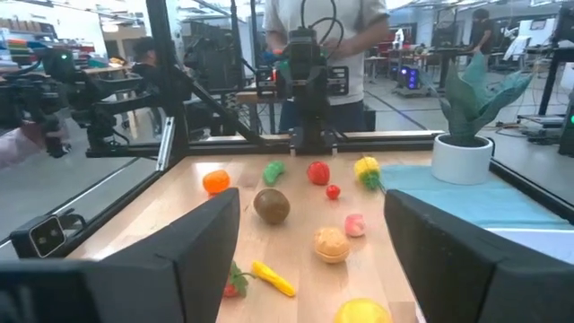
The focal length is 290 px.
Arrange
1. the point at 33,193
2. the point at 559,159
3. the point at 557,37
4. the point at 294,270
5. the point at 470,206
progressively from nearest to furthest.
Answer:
the point at 294,270, the point at 470,206, the point at 33,193, the point at 559,159, the point at 557,37

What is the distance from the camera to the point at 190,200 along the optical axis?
0.55 m

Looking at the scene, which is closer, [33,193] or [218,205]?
[218,205]

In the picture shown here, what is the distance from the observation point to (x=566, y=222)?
413 millimetres

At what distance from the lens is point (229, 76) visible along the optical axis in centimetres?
217.8

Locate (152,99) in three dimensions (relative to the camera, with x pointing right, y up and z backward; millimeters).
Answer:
(-364, 164, -789)

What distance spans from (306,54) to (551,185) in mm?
2632

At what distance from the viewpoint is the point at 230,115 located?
2.474ft

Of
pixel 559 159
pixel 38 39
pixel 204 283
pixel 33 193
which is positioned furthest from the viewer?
pixel 38 39

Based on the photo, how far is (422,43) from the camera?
4.49m

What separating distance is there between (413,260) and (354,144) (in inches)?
26.93

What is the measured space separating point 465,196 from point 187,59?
1.84m

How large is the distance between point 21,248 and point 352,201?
48.0 centimetres

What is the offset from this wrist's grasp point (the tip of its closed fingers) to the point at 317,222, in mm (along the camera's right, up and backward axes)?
(40, -79, -346)

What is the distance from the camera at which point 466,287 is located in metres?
0.07

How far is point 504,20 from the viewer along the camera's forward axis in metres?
4.08

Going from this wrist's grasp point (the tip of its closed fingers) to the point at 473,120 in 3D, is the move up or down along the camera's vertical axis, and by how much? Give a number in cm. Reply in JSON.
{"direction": "up", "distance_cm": 8.8}

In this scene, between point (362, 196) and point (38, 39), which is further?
point (38, 39)

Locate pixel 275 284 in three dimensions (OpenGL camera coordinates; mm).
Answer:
(-11, -142, -330)

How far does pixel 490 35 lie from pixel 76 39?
5.79 metres

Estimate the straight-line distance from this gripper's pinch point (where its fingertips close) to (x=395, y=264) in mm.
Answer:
300

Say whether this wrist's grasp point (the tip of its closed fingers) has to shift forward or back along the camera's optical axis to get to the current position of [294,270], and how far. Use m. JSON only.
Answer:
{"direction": "forward", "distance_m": 0.247}

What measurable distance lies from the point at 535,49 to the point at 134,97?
495.6cm

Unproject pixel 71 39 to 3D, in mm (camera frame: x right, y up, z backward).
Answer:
(-2829, 1585, -3806)

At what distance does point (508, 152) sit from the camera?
290.6 cm

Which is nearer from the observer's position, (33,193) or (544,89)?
(33,193)

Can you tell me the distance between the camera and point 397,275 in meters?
0.34
